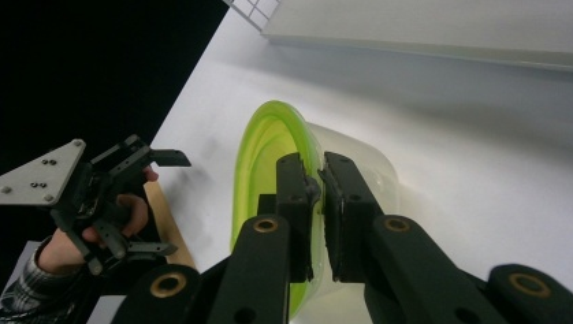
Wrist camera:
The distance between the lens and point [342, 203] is 0.08m.
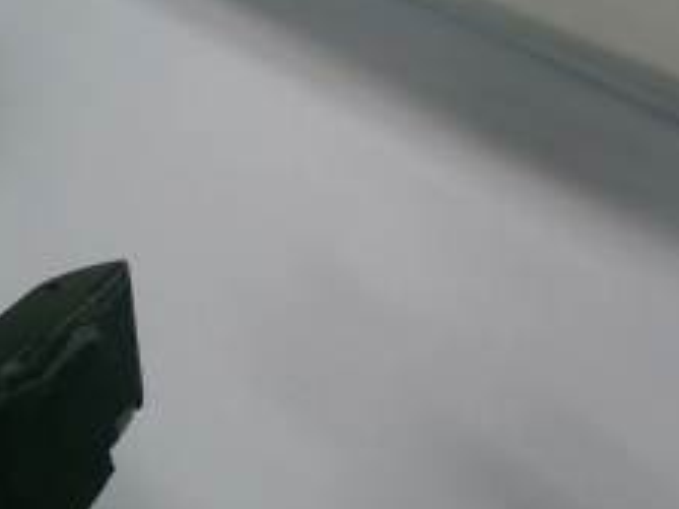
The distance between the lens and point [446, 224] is 0.20m.
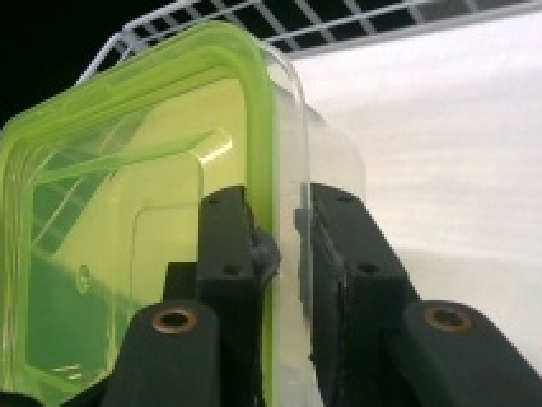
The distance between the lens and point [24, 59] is 1.09m.
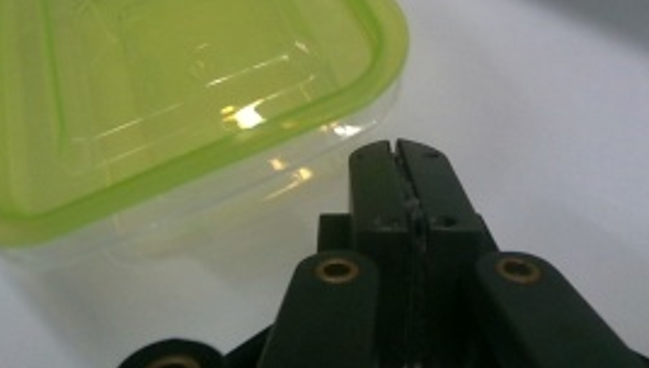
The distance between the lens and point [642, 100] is 0.16m.
